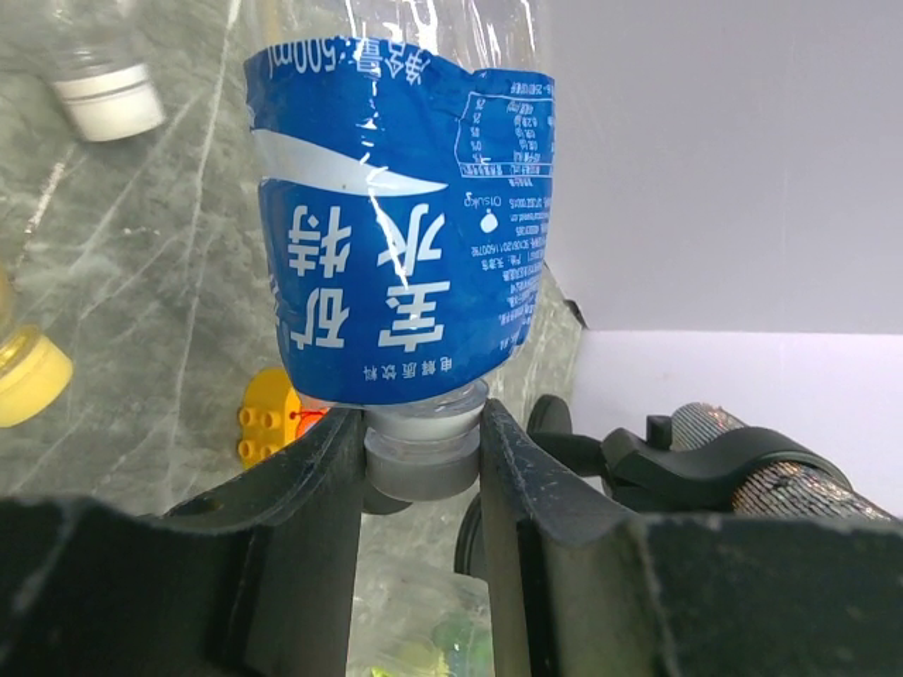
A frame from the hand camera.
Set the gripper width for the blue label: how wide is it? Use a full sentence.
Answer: The estimated width of the blue label is 5.5 centimeters.
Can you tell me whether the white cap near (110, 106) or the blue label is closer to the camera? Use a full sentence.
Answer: Between the blue label and the white cap near (110, 106), the nearer to the camera turns out to be the blue label.
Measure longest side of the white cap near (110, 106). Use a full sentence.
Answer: The maximum extent of the white cap near (110, 106) is roughly 3.1 centimeters.
